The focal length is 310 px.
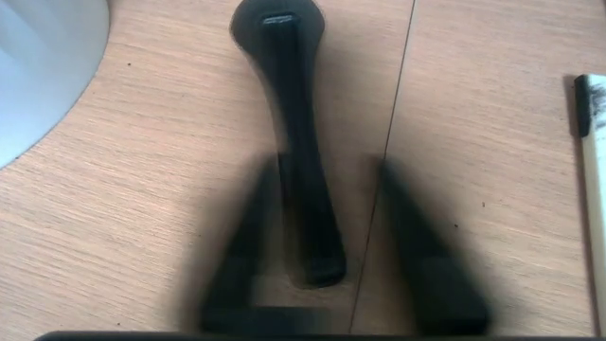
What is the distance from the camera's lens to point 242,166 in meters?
0.136

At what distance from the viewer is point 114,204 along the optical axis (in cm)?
13.4

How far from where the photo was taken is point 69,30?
137 millimetres

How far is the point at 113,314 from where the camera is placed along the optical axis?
0.403ft

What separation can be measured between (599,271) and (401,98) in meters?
0.106

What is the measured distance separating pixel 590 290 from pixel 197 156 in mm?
171

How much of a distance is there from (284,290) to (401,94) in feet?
0.340

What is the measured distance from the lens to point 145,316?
0.402 ft

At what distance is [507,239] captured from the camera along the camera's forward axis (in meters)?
0.129

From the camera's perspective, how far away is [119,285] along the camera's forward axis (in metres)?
0.126

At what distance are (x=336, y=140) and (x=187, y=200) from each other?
71 millimetres

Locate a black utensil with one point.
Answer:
(287,85)

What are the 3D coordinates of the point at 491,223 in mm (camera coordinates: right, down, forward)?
(82, 23, 131)

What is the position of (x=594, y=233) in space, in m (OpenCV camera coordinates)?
(0.120, 0.026, 0.125)

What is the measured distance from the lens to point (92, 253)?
12.9 cm
